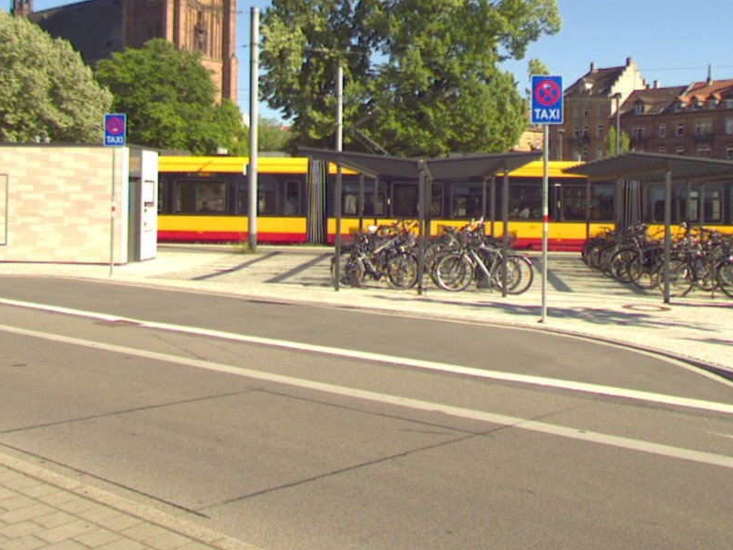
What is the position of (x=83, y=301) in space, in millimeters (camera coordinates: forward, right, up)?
(14712, -4547, -408)

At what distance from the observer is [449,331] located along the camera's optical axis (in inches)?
449

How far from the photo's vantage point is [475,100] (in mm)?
59588

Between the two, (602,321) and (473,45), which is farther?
(473,45)

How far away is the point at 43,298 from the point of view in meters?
15.3

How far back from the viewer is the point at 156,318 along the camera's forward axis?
12823mm

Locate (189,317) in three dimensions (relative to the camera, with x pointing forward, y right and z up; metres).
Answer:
(12.81, -2.45, -0.56)

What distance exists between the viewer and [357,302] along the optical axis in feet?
48.4

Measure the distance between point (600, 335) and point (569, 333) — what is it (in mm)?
350

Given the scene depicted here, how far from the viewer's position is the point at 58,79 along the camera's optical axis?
237ft

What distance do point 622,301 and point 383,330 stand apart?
6.68m

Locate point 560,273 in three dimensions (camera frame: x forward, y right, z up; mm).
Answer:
(22303, 4641, 63)

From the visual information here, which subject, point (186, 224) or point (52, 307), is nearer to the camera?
point (52, 307)

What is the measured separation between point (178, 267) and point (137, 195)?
2.06m

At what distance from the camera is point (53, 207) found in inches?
857

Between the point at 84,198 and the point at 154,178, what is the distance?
2837mm

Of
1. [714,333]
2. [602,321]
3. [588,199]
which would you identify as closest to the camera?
[714,333]

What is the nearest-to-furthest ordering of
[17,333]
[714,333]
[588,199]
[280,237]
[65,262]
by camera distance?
[17,333] < [714,333] < [65,262] < [588,199] < [280,237]

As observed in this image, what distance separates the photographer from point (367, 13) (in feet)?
210

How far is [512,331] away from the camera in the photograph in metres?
11.5

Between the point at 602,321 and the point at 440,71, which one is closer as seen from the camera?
the point at 602,321

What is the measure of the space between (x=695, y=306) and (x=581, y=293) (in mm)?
2296

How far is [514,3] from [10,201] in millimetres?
42438
